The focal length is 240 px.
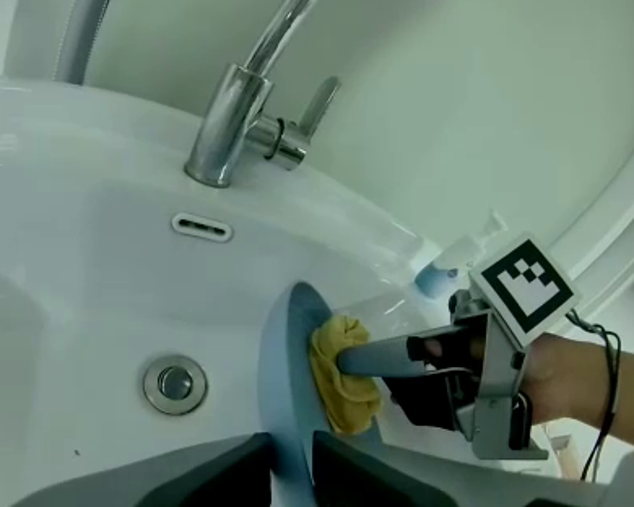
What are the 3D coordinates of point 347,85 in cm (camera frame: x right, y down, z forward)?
(5.3, -28.1, 39.0)

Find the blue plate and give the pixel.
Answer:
[282,356]

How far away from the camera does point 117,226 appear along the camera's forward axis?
170mm

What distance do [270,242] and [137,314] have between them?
15.5 centimetres

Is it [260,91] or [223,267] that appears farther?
[223,267]

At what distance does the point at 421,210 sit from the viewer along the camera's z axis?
23.82 inches

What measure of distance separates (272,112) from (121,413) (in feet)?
1.459

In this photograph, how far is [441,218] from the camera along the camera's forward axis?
0.641m

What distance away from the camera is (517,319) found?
0.135 m

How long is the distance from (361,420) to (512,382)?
0.389 ft

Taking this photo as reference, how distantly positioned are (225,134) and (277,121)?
5.2 cm

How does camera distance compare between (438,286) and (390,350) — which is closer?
(390,350)

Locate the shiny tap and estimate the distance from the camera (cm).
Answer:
(231,122), 19.9 cm

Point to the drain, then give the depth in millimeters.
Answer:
(174,382), 189 millimeters

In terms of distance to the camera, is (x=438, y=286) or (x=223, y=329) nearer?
(x=223, y=329)

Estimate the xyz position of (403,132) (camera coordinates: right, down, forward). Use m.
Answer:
(0.169, -0.239, 0.470)

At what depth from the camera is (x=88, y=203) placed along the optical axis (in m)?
0.151

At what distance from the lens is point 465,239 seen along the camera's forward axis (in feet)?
1.192

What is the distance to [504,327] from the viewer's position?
0.137 metres

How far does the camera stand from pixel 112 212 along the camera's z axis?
163mm
